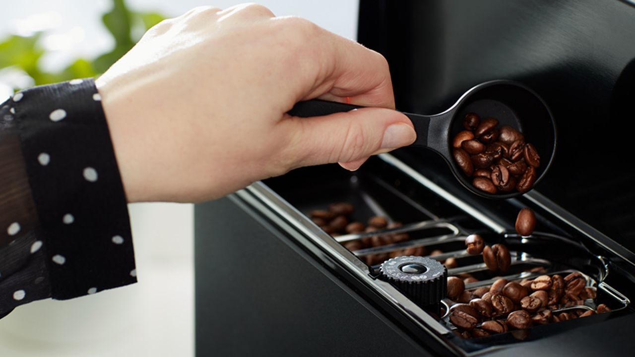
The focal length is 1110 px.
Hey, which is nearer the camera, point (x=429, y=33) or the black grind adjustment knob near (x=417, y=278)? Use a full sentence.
From the camera's viewpoint, the closer of point (x=429, y=33) and the black grind adjustment knob near (x=417, y=278) is the black grind adjustment knob near (x=417, y=278).

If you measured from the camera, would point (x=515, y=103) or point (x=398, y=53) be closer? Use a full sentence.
Between point (x=515, y=103) and point (x=398, y=53), the one more in the foreground is point (x=515, y=103).

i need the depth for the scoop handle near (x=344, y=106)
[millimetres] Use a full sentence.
The scoop handle near (x=344, y=106) lies at roughly 420mm from the camera.

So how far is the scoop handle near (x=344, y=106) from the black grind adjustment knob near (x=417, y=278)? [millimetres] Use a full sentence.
A string stretched from the scoop handle near (x=344, y=106) to the black grind adjustment knob near (x=417, y=278) would measure 70mm.

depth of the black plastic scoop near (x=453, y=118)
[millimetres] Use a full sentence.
The black plastic scoop near (x=453, y=118) has a depth from the camera of 426mm.

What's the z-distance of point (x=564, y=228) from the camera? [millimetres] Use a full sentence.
Relative to the camera, point (x=564, y=228) sits at a depth of 463mm.

